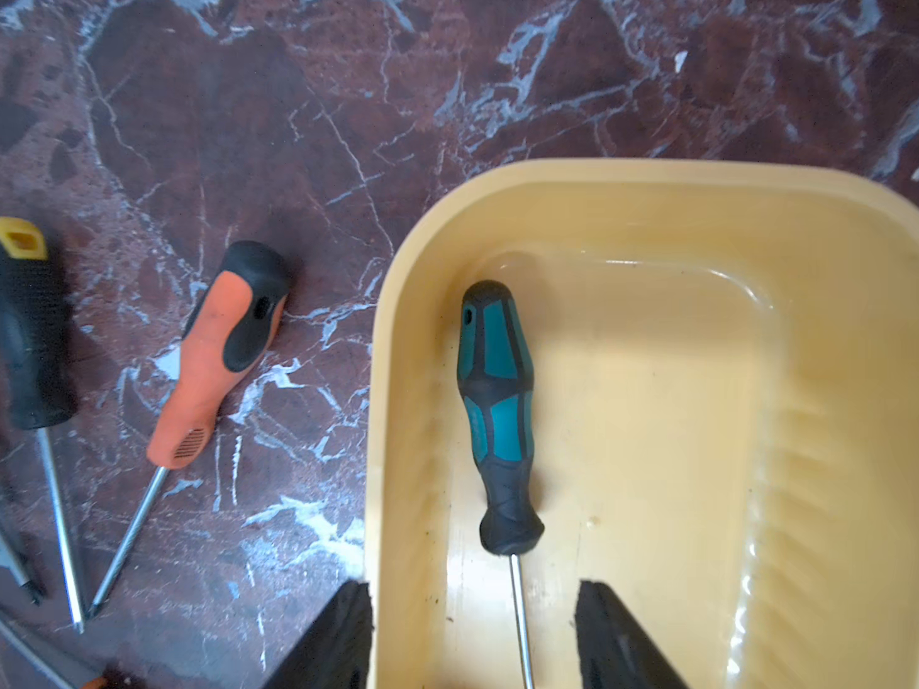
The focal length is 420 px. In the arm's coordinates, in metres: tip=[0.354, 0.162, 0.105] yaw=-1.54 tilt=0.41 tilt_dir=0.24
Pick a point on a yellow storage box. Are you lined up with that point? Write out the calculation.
Yellow storage box: at (861, 434)
Spot straight below the gripper: (491, 486)
Gap right in the image ≈ 0.123 m
Gap up in the image ≈ 0.025 m
Image right, in the arm's axes = (cos(yaw), sin(yaw)) = (cos(-1.54), sin(-1.54)) = (0.031, -1.000)
Image up, in the arm's axes = (-sin(yaw), cos(yaw)) = (1.000, 0.031)
Move = gap right × image right + gap up × image up = 0.123 × (0.031, -1.000) + 0.025 × (1.000, 0.031) = (0.029, -0.122) m
Goal = tip + move = (0.354, 0.162) + (0.029, -0.122) = (0.383, 0.040) m
Distance to move = √(0.029² + (-0.122)²) = 0.125 m
Lined up (within 0.02 m)? 0.125 ≥ 0.02, so no
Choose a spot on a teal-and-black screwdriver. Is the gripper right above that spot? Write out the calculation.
Teal-and-black screwdriver: at (496, 408)
Spot straight below the gripper: (491, 486)
Gap right in the image ≈ 0.002 m
Gap up in the image ≈ 0.029 m
Image right, in the arm's axes = (cos(yaw), sin(yaw)) = (cos(-1.54), sin(-1.54)) = (0.031, -1.000)
Image up, in the arm's axes = (-sin(yaw), cos(yaw)) = (1.000, 0.031)
Move = gap right × image right + gap up × image up = 0.002 × (0.031, -1.000) + 0.029 × (1.000, 0.031) = (0.029, -0.001) m
Goal = tip + move = (0.354, 0.162) + (0.029, -0.001) = (0.383, 0.161) m
Distance to move = √(0.029² + (-0.001)²) = 0.029 m
Lined up (within 0.02 m)? 0.029 ≥ 0.02, so no
